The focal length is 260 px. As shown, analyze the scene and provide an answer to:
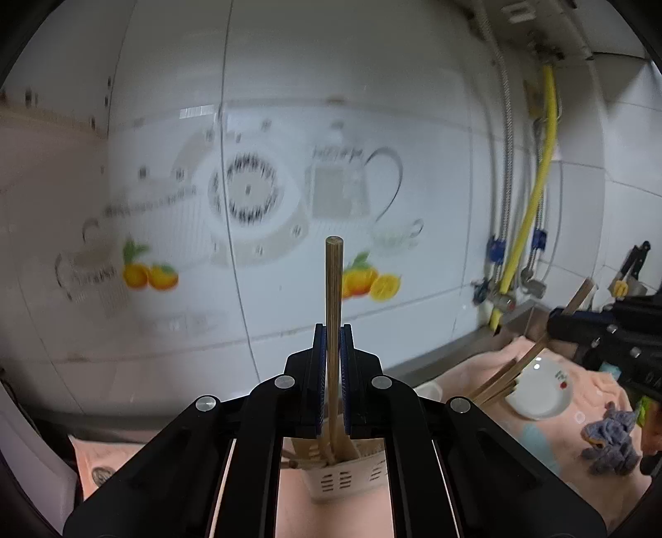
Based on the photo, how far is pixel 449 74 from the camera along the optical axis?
25.6cm

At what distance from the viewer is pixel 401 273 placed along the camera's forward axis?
1.053 feet

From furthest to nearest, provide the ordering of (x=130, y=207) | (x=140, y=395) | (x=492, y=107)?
1. (x=492, y=107)
2. (x=140, y=395)
3. (x=130, y=207)

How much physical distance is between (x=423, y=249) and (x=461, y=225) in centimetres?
8.1

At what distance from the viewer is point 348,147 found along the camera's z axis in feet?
0.805

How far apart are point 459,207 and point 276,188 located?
253mm

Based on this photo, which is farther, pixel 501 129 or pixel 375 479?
pixel 501 129

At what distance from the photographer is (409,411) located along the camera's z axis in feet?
0.213

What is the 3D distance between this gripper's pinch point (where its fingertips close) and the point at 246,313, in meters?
0.162

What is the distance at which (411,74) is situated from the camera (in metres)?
0.240

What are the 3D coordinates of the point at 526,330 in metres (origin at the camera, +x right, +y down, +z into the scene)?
(0.509, 0.164, 0.513)

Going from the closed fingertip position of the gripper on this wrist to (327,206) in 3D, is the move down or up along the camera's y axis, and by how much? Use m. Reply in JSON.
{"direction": "up", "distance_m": 0.098}

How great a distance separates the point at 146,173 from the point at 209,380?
0.807 feet

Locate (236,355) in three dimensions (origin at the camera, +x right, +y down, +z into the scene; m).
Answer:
(-0.114, 0.104, 0.272)

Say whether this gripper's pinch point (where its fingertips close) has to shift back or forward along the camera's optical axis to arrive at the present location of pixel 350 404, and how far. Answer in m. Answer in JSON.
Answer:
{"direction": "back", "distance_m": 0.059}

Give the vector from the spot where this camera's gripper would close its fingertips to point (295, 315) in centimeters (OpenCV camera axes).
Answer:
(-4.3, 2.0, 15.4)

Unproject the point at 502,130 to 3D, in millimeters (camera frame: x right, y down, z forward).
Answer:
(293, -237, 320)

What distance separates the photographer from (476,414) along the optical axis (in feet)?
0.191

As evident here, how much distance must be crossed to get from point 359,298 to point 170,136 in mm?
276

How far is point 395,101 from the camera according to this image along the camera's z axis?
9.66 inches

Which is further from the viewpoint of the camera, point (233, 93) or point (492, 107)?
point (492, 107)

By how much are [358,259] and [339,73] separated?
0.700ft

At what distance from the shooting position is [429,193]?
0.300 metres

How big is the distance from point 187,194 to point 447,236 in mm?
325

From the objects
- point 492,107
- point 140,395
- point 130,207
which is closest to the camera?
point 130,207

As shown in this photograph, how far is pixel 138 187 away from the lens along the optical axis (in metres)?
0.180

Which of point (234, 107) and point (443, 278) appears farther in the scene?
point (443, 278)
